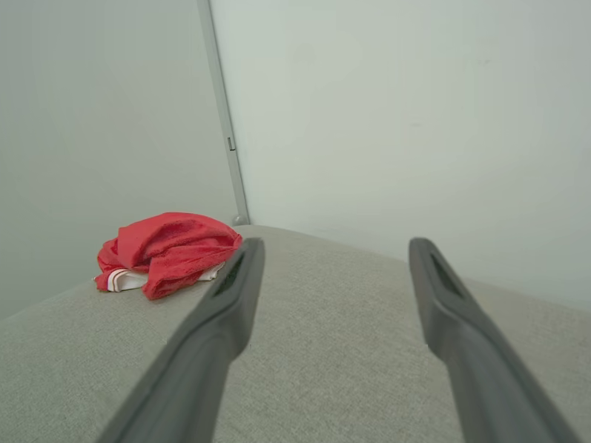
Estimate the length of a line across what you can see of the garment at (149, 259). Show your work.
True size ≈ 19.4 cm
Endpoints: (94, 279), (233, 230)
Apparent size = √((233 − 94)² + (279 − 230)²) = 147 px
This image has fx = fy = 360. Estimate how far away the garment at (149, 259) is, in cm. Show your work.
Depth = focal length × true size / apparent size = 360 × 19.4 / 147 = 47.5 cm
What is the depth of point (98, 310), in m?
0.430
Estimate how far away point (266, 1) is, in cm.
75.2
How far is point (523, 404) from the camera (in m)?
0.061
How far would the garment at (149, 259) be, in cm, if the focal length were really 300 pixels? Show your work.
Depth = focal length × true size / apparent size = 300 × 19.4 / 147 = 39.6 cm
